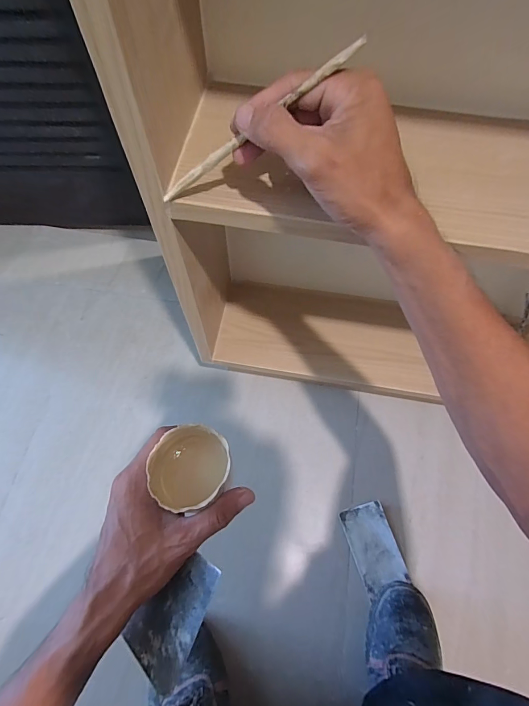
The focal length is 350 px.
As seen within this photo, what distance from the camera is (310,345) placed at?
24.31 inches

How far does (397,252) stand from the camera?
0.231 m

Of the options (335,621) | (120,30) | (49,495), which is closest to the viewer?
(120,30)

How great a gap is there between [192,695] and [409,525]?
15.91 inches

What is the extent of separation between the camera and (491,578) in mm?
572

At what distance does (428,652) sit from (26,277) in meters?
1.026

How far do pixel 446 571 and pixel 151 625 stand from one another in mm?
517

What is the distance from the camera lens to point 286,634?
548mm

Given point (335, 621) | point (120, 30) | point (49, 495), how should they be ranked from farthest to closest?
point (49, 495) → point (335, 621) → point (120, 30)

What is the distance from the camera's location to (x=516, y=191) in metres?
0.298

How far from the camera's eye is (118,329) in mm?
757

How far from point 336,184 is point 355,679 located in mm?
673

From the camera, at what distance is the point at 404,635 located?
499 millimetres

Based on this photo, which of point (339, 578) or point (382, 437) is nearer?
point (339, 578)

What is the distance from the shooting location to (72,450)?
2.113 ft

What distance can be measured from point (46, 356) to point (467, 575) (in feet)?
2.843

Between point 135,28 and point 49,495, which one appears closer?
point 135,28

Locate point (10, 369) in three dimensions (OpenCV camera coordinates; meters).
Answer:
(-0.505, 0.032, 0.704)

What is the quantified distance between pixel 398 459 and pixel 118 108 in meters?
0.649

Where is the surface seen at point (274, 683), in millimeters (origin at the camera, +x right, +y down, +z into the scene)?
(15, 487, 521)

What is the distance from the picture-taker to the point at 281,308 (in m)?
0.636

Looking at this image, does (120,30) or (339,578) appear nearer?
(120,30)

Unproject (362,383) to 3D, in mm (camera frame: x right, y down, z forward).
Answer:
(162, 50, 580)
